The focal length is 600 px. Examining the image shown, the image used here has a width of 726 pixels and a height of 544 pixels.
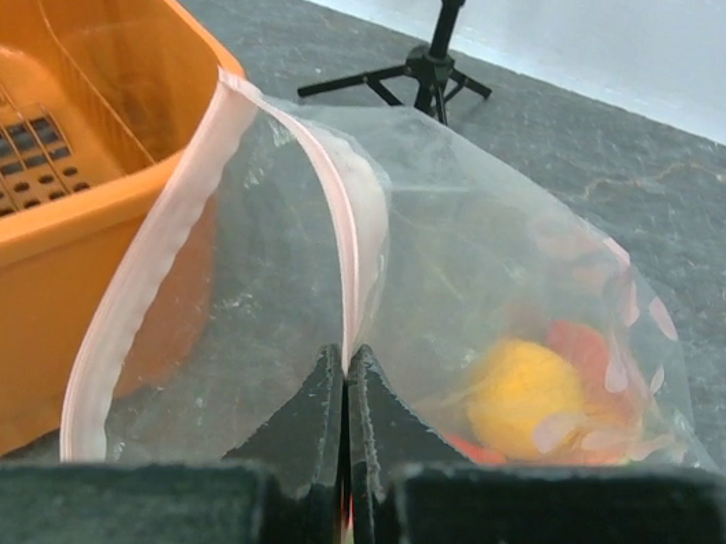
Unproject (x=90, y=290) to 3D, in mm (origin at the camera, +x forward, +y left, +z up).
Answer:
(208, 96, -7)

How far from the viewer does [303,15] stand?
0.631 metres

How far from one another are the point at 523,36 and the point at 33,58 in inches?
18.30

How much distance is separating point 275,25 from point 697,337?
47.8 cm

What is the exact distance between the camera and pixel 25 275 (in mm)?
182

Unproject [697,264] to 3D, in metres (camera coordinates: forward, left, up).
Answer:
(0.478, -0.268, 0.006)

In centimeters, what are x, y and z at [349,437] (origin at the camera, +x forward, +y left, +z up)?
(9.3, 0.2, -2.6)

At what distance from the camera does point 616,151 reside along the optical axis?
0.564 meters

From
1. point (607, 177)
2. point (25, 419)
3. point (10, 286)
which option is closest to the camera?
point (10, 286)

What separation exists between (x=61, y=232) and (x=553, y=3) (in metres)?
0.571

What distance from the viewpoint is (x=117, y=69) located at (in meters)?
0.344

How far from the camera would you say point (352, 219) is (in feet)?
0.468

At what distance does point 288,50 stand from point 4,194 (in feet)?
1.010

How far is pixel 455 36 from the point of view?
0.646 metres

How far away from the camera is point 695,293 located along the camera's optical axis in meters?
0.457

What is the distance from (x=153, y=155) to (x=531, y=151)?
0.337 meters

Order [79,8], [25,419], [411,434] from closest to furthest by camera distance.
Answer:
1. [411,434]
2. [25,419]
3. [79,8]

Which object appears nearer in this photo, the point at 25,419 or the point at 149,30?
the point at 25,419

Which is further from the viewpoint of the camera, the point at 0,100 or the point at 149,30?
the point at 0,100

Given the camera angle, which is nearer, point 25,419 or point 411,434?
point 411,434

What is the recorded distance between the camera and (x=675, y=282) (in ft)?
1.512

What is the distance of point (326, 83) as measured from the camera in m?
0.515
